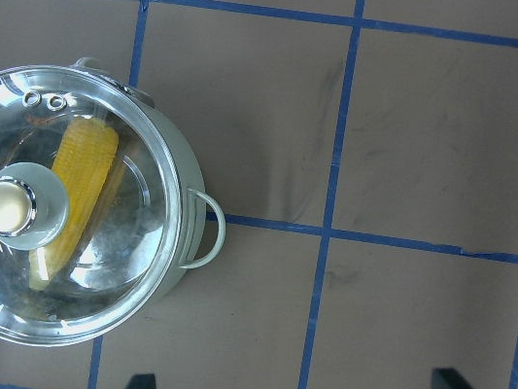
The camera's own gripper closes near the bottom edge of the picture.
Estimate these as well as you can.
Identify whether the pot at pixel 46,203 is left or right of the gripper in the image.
Left

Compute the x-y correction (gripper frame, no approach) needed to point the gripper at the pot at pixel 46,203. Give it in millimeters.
Left 173 millimeters and up 49 millimeters

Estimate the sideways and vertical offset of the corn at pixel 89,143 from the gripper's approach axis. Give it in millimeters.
Left 171 millimeters and up 100 millimeters

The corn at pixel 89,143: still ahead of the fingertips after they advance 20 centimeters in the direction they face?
Yes

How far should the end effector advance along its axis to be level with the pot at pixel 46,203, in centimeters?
18.7 centimeters

